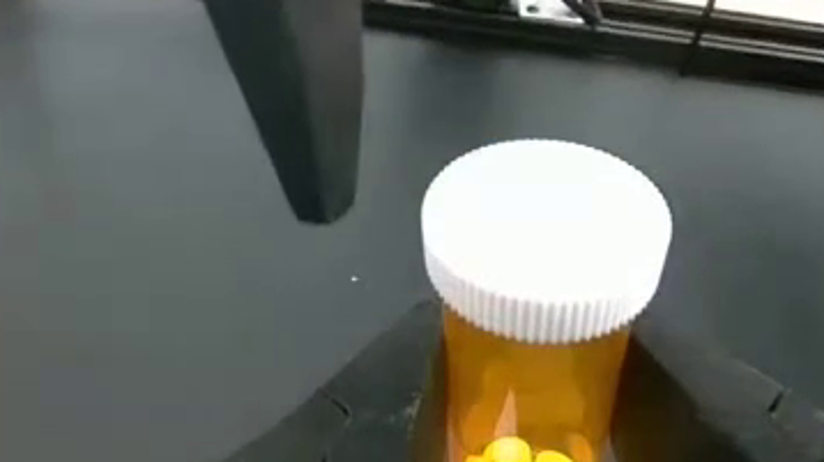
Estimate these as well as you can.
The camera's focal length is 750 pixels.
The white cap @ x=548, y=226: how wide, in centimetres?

Looks like 2.6 centimetres.

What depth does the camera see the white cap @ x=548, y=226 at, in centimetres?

Roughly 8.1 centimetres.

